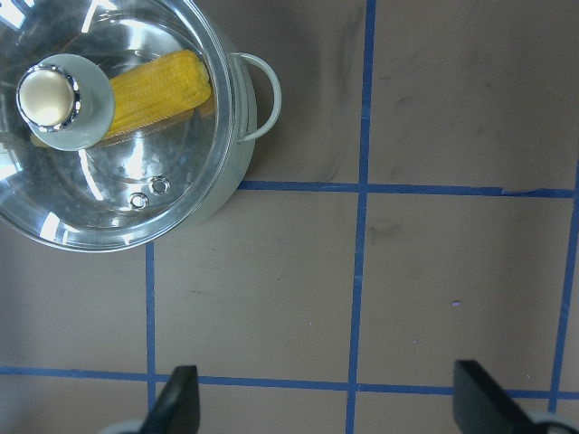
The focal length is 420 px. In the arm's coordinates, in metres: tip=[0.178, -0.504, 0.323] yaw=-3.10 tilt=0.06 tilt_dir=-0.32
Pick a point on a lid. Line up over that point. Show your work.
Lid: pixel (105, 196)
Spot straight below the gripper: (317, 247)
Error right in the image ≈ -0.211 m
Error up in the image ≈ 0.063 m
Image right, in the arm's axes = (cos(yaw), sin(yaw)) = (cos(-3.10), sin(-3.10)) = (-0.999, -0.042)
Image up, in the arm's axes = (-sin(yaw), cos(yaw)) = (0.042, -0.999)
Move = error right × image right + error up × image up = -0.211 × (-0.999, -0.042) + 0.063 × (0.042, -0.999) = (0.213, -0.054) m
New position = tip + move = (0.178, -0.504) + (0.213, -0.054) = (0.391, -0.558) m
Distance to move = √(0.213² + (-0.054)²) = 0.220 m
Already lined up (within 0.02 m)? 0.220 ≥ 0.02, so no
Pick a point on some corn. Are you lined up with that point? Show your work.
Corn: pixel (154, 92)
Spot straight below the gripper: (317, 247)
Error right in the image ≈ -0.145 m
Error up in the image ≈ 0.156 m
Image right, in the arm's axes = (cos(yaw), sin(yaw)) = (cos(-3.10), sin(-3.10)) = (-0.999, -0.042)
Image up, in the arm's axes = (-sin(yaw), cos(yaw)) = (0.042, -0.999)
Move = error right × image right + error up × image up = -0.145 × (-0.999, -0.042) + 0.156 × (0.042, -0.999) = (0.151, -0.150) m
New position = tip + move = (0.178, -0.504) + (0.151, -0.150) = (0.329, -0.654) m
Distance to move = √(0.151² + (-0.150)²) = 0.213 m
Lined up (within 0.02 m)? 0.213 ≥ 0.02, so no
